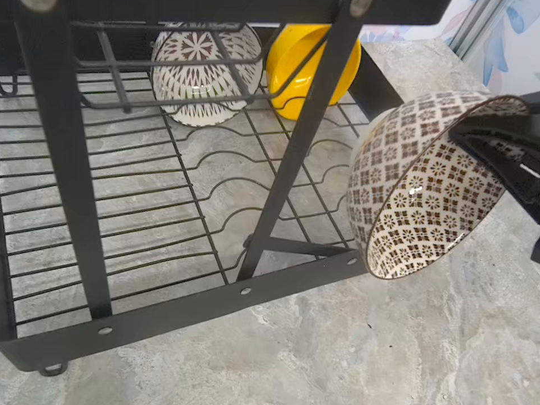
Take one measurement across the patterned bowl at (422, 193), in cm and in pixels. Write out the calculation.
Actual span ~ 12.0 cm
Opposite edges: (397, 277), (454, 92)
Span in pixels = sqrt((454 - 397)**2 + (277 - 92)**2) = 194 px
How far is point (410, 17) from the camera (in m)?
0.142
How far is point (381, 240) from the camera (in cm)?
26.9
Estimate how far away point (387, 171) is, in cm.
20.7
